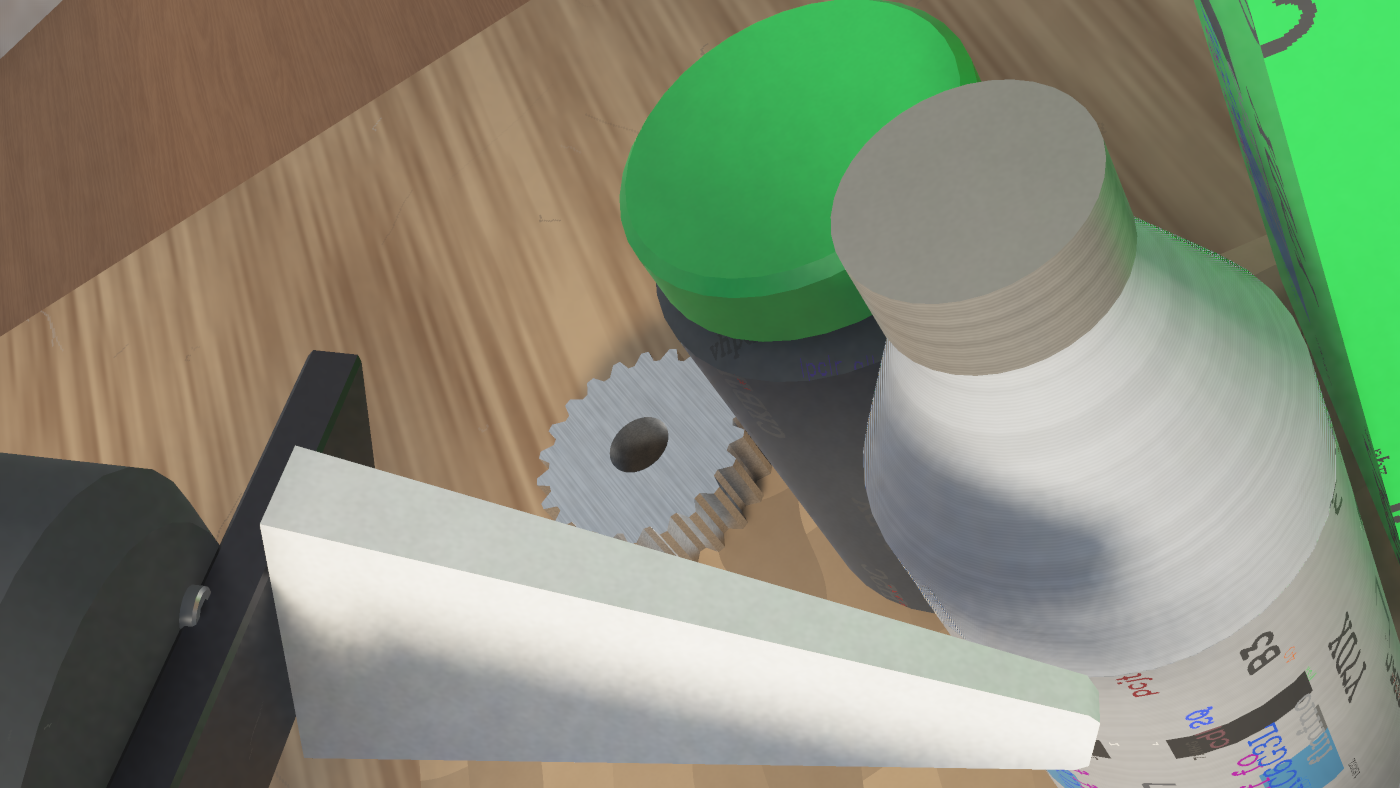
The distance between the lens and the bottle at (1112, 454) is 19.6 cm.
Looking through the camera, the gear at (632, 439) is about 37.8 cm away.
The range from the camera to the surface at (26, 253) is 219.1 cm.
The surface at (615, 191) has a depth from the camera of 44.1 cm.
The additional distance from the camera to the surface at (1354, 403), beyond the surface at (173, 622), is 9.7 cm.
From the camera, the surface at (755, 233) is more distant than the surface at (475, 590) by 9.3 cm.
Seen from the camera, the surface at (598, 149) lies at a depth of 45.2 cm.
The straight-line distance between the gear at (632, 439) and the surface at (26, 253) is 199.1 cm.
